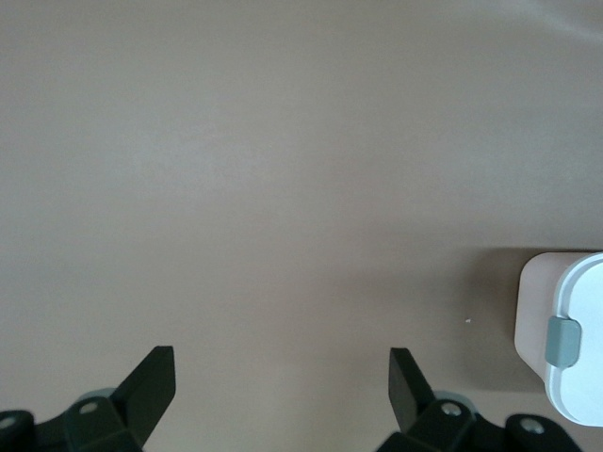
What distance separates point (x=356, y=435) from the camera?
approximately 66.1 centimetres
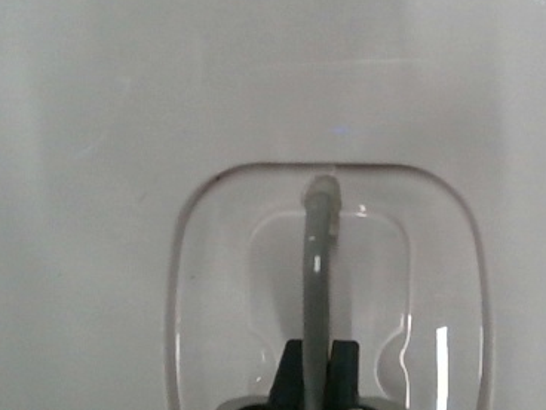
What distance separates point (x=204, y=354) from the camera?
approximately 18.4 centimetres
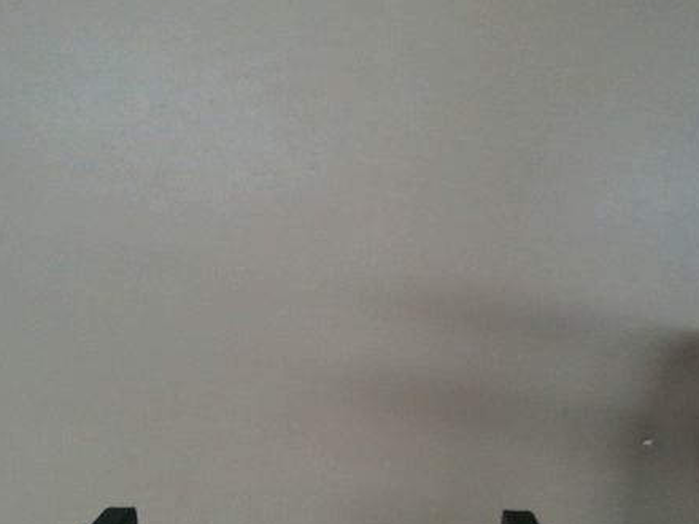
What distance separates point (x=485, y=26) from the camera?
approximately 60.7 centimetres
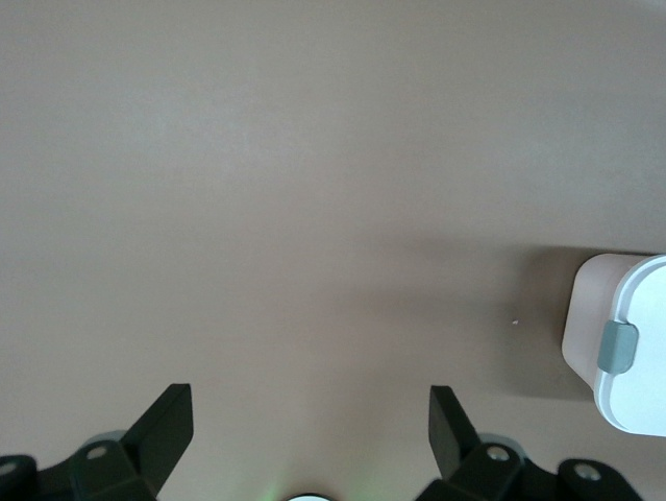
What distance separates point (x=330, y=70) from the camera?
approximately 58.8 centimetres
